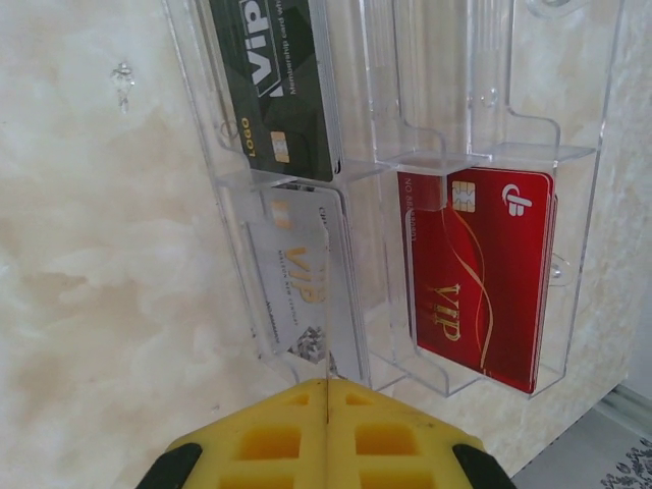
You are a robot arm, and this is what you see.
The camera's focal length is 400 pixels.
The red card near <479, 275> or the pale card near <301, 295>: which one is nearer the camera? The red card
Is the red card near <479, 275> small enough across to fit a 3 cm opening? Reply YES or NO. NO
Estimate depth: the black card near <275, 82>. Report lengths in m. 0.131 m
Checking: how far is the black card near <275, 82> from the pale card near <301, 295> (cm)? 8.7 cm
